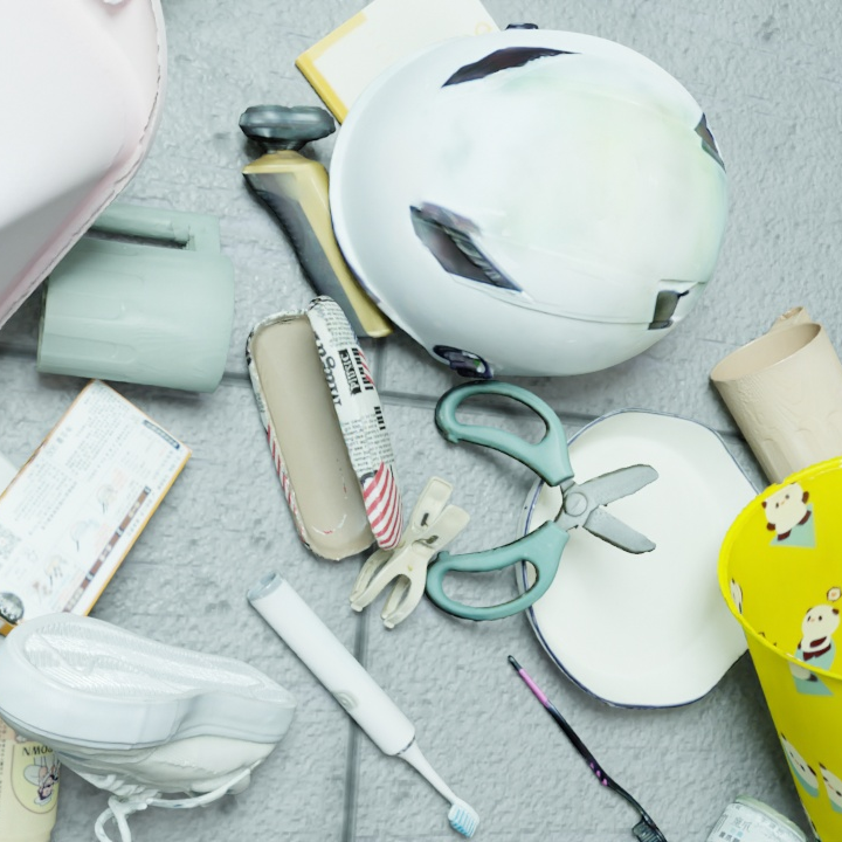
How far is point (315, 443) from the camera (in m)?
0.626
